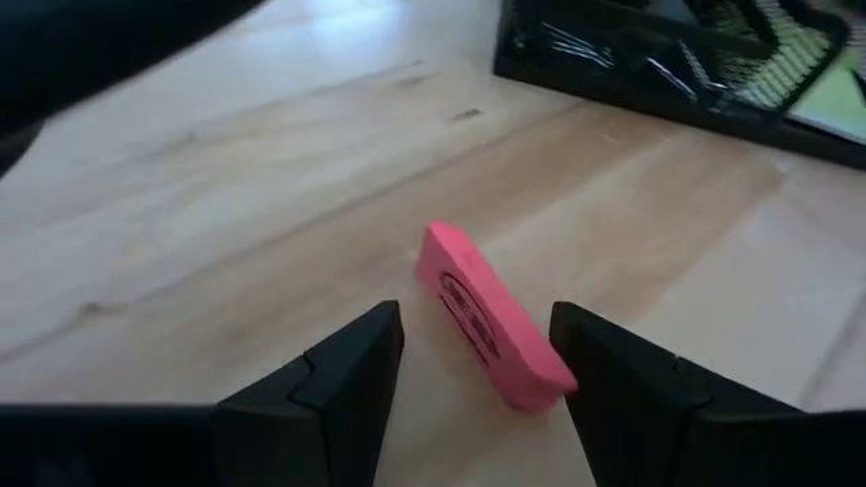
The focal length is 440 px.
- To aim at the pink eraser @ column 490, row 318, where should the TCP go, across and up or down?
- Approximately 2 mm to the right and 9 mm up.
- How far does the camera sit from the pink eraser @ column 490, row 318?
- I'd say 94 mm.
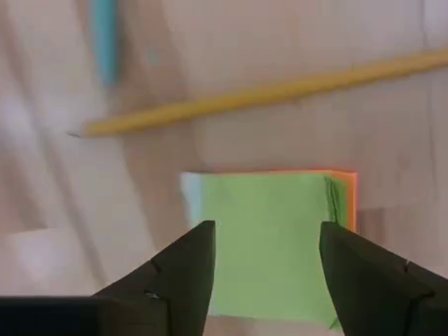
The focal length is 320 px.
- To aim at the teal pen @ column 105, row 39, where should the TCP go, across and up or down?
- Approximately 67 mm to the left and 64 mm up.
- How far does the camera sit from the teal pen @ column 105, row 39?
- I'd say 132 mm.
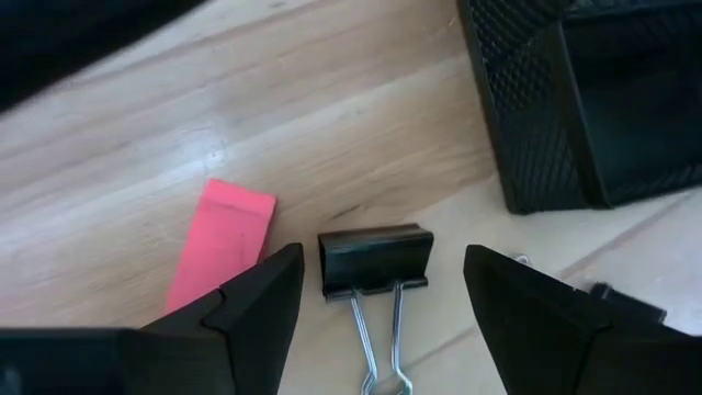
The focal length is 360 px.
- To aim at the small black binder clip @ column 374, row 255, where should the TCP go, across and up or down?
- Approximately 4 mm to the left and 5 mm up.
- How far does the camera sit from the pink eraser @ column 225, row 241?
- I'd say 102 mm.
